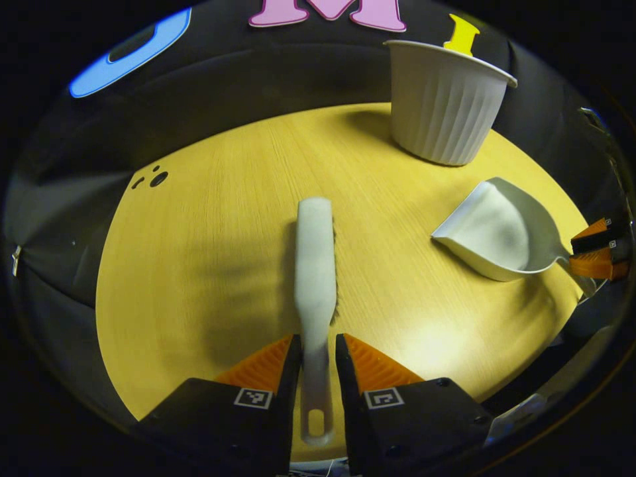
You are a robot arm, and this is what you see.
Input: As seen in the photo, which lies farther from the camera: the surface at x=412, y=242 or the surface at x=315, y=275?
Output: surface at x=412, y=242
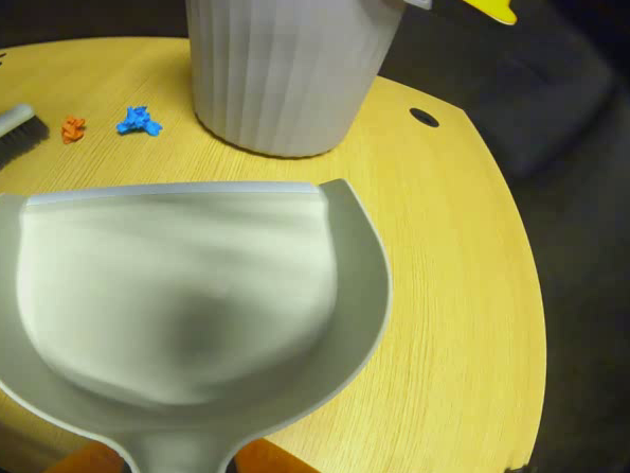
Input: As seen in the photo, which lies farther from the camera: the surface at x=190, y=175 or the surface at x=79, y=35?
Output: surface at x=79, y=35
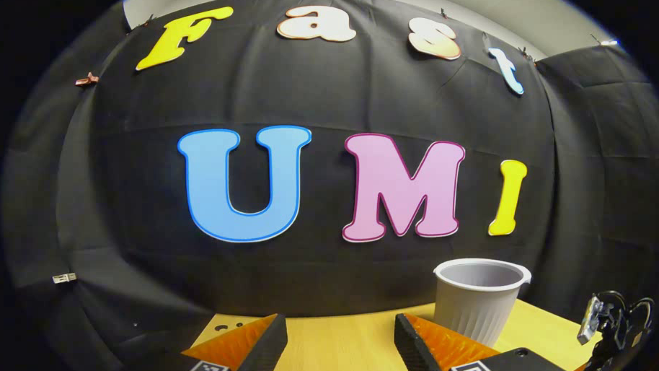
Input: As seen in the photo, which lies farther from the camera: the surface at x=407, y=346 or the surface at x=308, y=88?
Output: surface at x=308, y=88
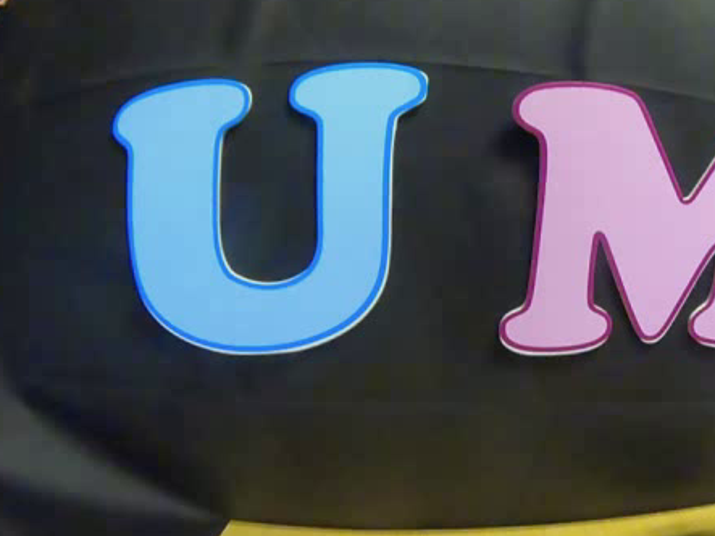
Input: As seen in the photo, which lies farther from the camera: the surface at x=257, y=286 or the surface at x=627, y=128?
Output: surface at x=257, y=286
